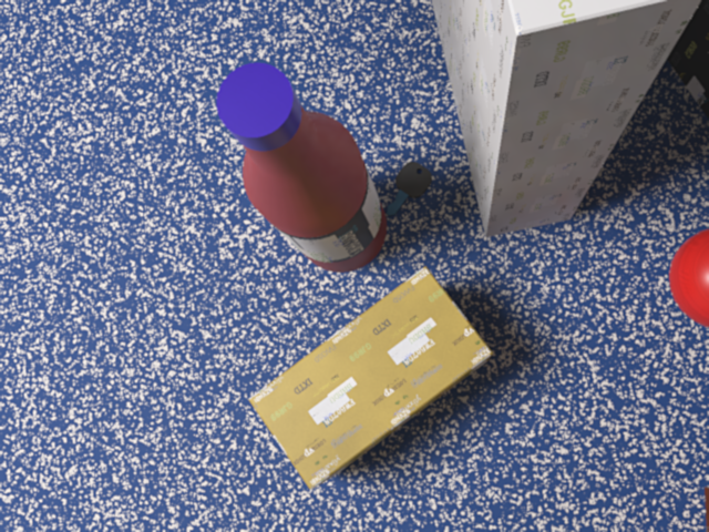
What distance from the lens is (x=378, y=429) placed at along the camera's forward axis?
433 millimetres

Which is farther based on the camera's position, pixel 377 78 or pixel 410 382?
pixel 377 78

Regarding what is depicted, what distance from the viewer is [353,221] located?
422 mm

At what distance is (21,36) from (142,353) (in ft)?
0.829

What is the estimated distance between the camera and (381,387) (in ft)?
1.432

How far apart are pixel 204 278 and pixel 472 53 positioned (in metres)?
0.256

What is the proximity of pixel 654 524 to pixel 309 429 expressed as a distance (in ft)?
0.709

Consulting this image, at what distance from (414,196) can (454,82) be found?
0.251 feet

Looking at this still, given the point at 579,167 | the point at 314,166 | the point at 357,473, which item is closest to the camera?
the point at 314,166

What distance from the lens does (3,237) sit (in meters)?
0.564

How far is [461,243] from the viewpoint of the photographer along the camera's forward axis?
522mm

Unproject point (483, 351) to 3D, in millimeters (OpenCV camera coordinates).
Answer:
(69, 46, 433)

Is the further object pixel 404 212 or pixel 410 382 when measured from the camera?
pixel 404 212

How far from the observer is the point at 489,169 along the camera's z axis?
40.1 centimetres

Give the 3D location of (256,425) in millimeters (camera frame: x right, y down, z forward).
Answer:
(-63, 102, 519)

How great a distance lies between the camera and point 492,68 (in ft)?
0.998

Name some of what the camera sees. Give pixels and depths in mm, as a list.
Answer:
- key [410, 185]: 528 mm
- bottle [302, 170]: 355 mm
- box [370, 378]: 438 mm

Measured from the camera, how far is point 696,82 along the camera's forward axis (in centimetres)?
50.3
